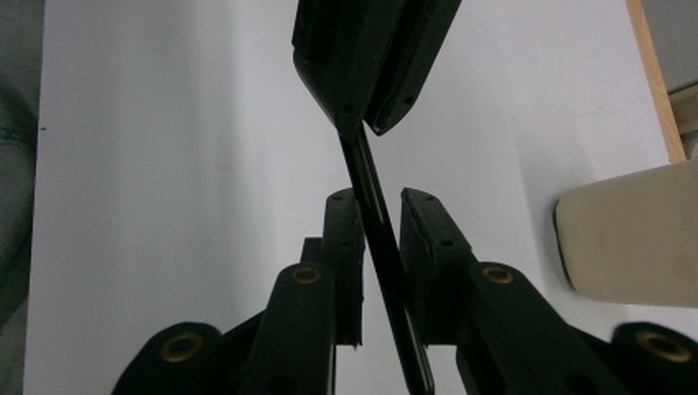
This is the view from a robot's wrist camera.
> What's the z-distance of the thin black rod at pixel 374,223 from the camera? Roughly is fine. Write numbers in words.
eight centimetres
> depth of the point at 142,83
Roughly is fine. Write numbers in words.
sixteen centimetres
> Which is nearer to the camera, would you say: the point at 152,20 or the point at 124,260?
the point at 124,260
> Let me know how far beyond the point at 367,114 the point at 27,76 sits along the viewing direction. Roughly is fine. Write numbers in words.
six centimetres
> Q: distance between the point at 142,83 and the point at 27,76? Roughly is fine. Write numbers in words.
four centimetres
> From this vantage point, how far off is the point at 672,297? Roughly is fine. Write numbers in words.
twenty centimetres
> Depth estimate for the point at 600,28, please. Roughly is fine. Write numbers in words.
thirty-six centimetres
